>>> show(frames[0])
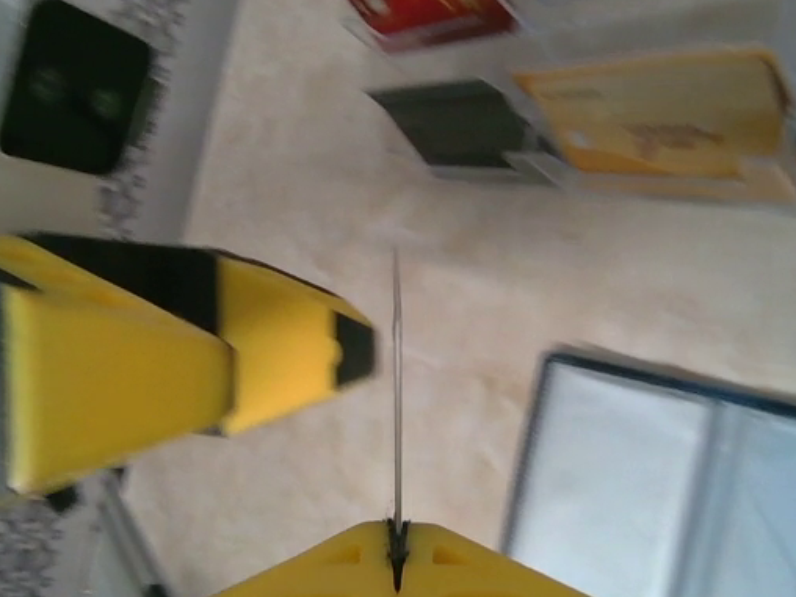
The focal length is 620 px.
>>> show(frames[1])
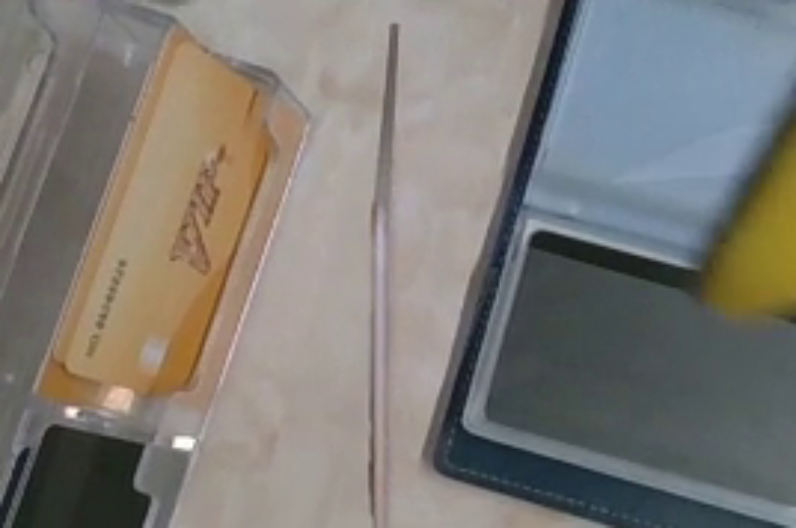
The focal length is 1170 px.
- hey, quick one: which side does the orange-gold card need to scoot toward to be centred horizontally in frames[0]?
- left
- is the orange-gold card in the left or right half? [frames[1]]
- left
